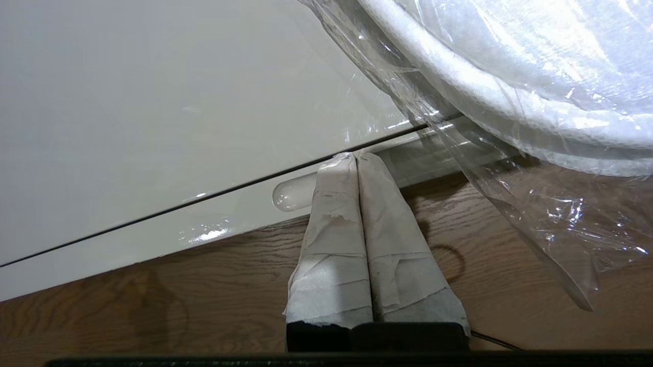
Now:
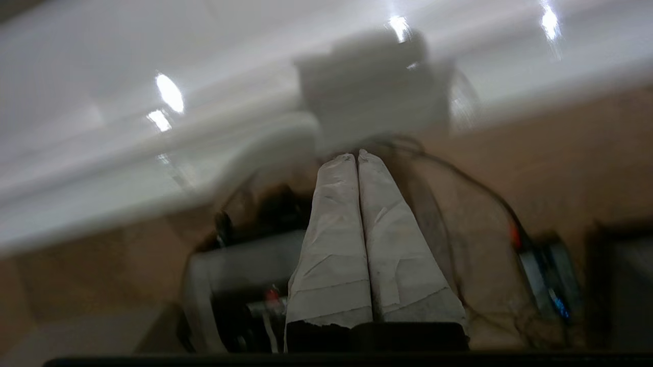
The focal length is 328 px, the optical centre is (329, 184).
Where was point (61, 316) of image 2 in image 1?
out of view
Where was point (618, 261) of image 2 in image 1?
out of view
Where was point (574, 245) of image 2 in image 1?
out of view
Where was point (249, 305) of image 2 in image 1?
out of view
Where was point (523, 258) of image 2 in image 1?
out of view
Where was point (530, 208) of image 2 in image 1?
out of view
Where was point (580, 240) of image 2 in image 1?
out of view
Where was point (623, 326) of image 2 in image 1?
out of view
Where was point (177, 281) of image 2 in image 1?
out of view
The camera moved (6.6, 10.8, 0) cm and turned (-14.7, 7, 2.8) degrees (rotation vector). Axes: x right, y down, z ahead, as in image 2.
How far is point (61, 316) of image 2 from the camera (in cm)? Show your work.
Match in image 1: out of view, so can't triangulate
Depth ≈ 110.1 cm
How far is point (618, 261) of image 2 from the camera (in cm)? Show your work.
Match in image 1: out of view, so can't triangulate
Depth ≈ 63.6 cm
